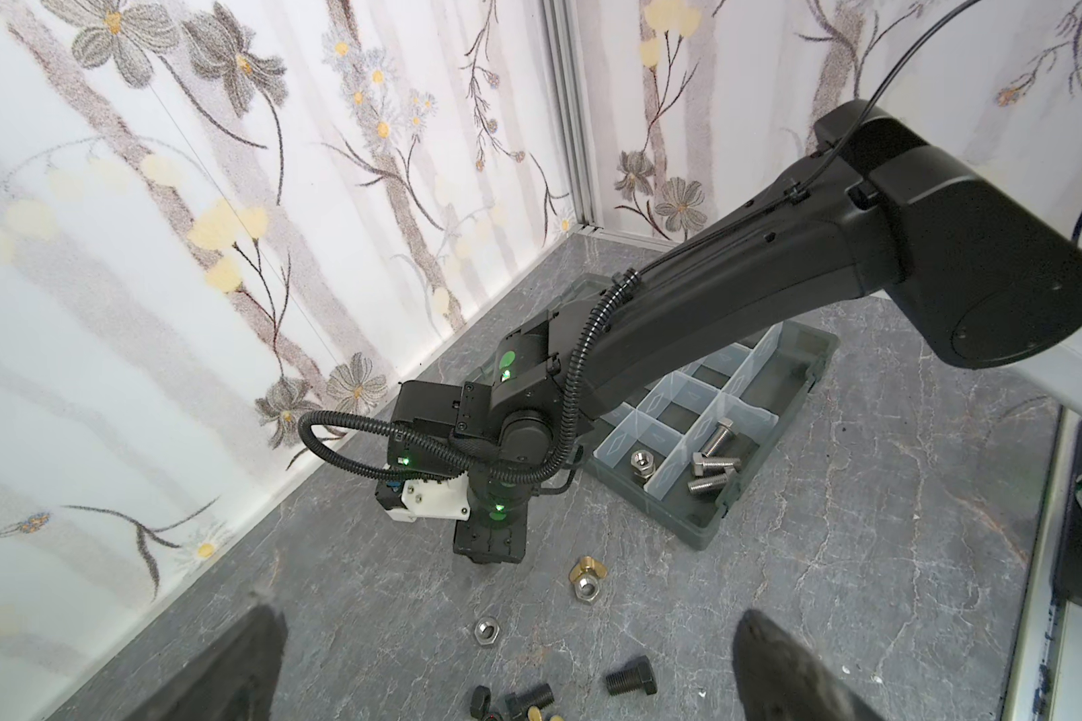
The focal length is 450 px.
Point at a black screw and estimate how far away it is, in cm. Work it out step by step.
Pixel: (633, 679)
Endpoints: (606, 688), (653, 673)
Span in the image = sqrt((653 - 606)^2 + (688 - 673)^2) = 49 px
Real span ≈ 4.2 cm
Distance from the camera = focal length * real span / span in the image = 450 * 4.2 / 49 = 38.6 cm
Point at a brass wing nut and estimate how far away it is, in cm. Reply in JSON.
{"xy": [588, 572], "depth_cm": 45.6}
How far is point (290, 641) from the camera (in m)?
0.484
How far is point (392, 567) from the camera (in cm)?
51.1
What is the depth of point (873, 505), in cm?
43.3
